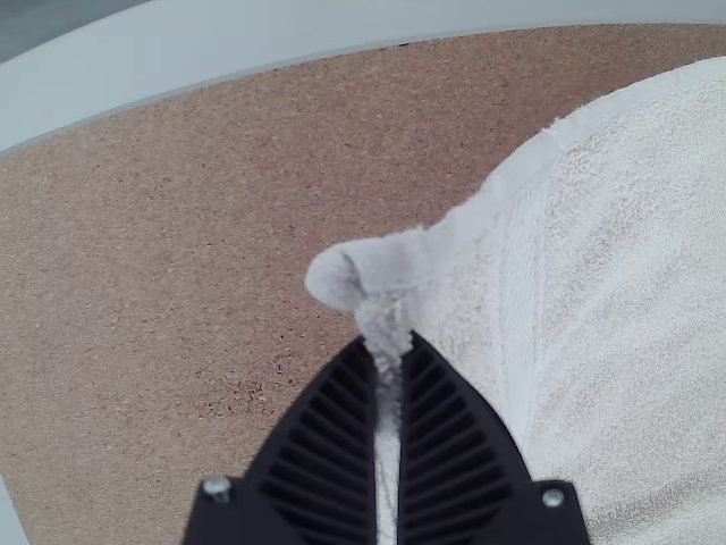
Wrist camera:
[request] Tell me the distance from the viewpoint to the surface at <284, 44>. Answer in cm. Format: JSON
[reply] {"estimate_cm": 22.6}
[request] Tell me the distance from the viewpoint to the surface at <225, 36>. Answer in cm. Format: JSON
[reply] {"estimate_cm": 22.2}
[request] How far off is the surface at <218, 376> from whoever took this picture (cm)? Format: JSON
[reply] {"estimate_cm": 22.7}
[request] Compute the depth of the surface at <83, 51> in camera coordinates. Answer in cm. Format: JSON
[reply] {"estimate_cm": 21.4}
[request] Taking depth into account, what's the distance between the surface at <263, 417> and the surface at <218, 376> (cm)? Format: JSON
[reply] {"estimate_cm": 2.3}
